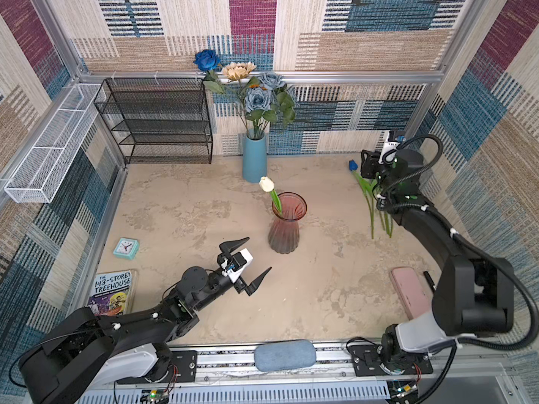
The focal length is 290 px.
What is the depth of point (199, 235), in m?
1.001
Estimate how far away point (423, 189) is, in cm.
112.7
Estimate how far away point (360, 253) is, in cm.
96.0
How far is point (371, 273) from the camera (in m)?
0.912
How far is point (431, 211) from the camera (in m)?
0.601
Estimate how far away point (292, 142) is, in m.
1.244
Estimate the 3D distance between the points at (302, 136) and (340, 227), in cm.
42.2
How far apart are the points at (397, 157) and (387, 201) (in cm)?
10.7
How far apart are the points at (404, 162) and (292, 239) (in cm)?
46.2
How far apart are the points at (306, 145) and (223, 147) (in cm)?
36.0
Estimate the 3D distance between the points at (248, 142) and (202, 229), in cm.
34.7
